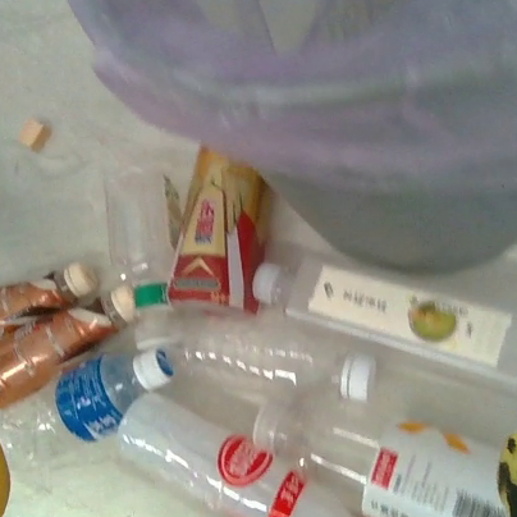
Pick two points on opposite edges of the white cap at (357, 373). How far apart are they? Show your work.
Physical size ≈ 3.1 cm
Edges: (352, 400), (362, 355)
Size in the image = √((362 − 352)² + (400 − 355)²) = 46 px
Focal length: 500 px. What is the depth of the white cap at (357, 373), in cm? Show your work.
Distance from the camera = focal length × physical size ÷ size in the image = 500 × 3.1 ÷ 46 = 33.7 cm
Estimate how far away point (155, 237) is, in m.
0.425
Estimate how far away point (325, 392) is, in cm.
38.9
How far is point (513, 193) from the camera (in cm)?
24.0
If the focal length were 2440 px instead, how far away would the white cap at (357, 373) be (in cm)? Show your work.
Distance from the camera = focal length × physical size ÷ size in the image = 2440 × 3.1 ÷ 46 = 164.4 cm
